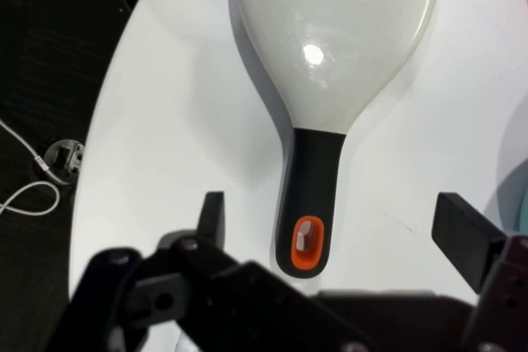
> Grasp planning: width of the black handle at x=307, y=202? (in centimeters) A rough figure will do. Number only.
4
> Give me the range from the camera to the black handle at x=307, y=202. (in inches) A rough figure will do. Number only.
10
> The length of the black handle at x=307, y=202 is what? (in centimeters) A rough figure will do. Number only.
10
